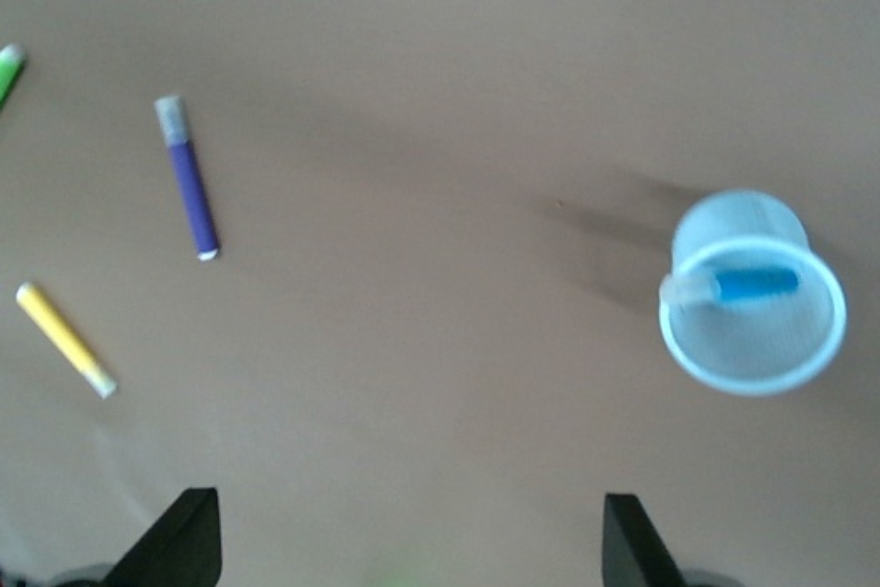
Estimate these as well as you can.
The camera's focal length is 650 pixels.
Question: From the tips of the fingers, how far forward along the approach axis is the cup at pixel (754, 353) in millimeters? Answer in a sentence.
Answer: That'd be 217 millimeters.

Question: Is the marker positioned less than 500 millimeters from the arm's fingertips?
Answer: Yes

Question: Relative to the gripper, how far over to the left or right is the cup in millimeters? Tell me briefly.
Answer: 186 millimeters right to line up with the cup.

